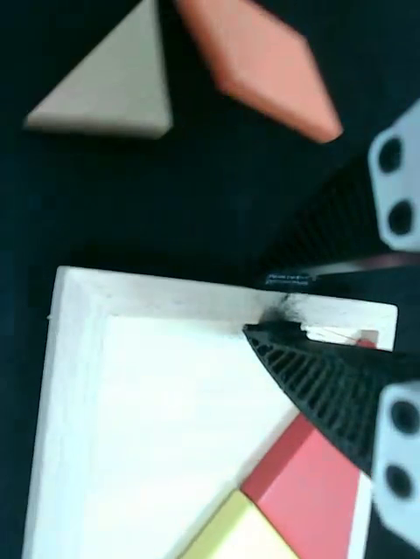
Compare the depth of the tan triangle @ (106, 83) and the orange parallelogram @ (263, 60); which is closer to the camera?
the tan triangle
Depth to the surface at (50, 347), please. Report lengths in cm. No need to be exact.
10 centimetres
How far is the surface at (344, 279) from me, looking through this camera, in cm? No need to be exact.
16 centimetres
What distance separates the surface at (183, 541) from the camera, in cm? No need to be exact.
13 centimetres
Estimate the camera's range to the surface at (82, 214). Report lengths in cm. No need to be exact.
10 centimetres
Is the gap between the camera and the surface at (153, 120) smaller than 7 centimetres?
no
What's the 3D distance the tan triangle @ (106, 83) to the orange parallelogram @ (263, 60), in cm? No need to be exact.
5 centimetres
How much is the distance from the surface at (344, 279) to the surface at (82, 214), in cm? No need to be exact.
11 centimetres
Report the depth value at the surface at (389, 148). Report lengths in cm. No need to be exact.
8 centimetres
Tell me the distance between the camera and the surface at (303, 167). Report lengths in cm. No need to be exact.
15 centimetres
